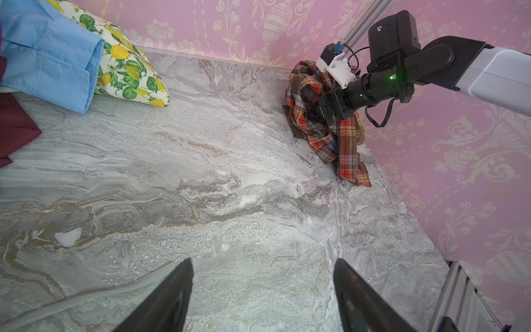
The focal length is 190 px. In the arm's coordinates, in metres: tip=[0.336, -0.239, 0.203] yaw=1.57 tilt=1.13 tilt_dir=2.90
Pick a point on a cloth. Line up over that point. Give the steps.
Cloth: pixel (50, 51)
Going straight down, the gripper lands at: (191, 289)
Error right in the picture ≈ -0.230 m
Error up in the picture ≈ 0.232 m
Picture right, in the arm's axes = (cos(yaw), sin(yaw)) = (cos(1.57), sin(1.57)) = (0.001, 1.000)
Picture up, in the arm's axes = (-sin(yaw), cos(yaw)) = (-1.000, 0.001)
Move = error right × picture right + error up × picture up = -0.230 × (0.001, 1.000) + 0.232 × (-1.000, 0.001) = (-0.232, -0.230) m
Target = tip + move = (0.336, -0.239) + (-0.232, -0.230) = (0.104, -0.469) m
Length of the move = √((-0.232)² + (-0.230)²) = 0.327 m
Lined up to begin with (within 0.02 m)? 0.327 ≥ 0.02, so no
